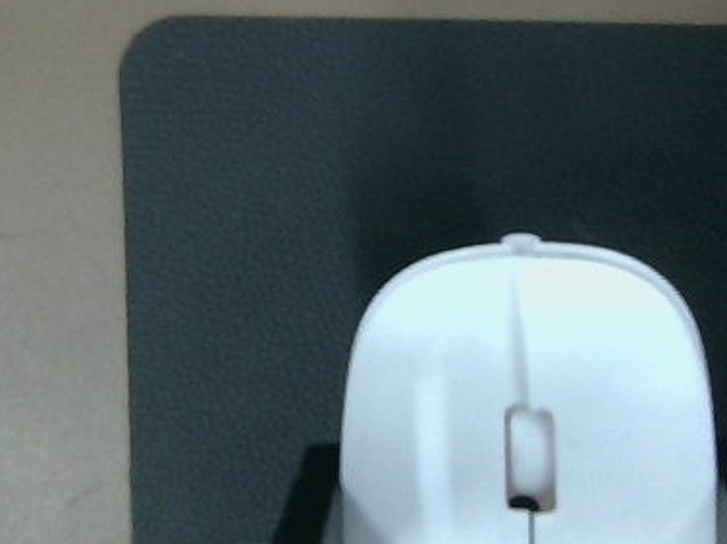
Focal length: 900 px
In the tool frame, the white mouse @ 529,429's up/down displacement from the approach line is two centimetres up.
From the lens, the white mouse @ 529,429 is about thirteen centimetres away.
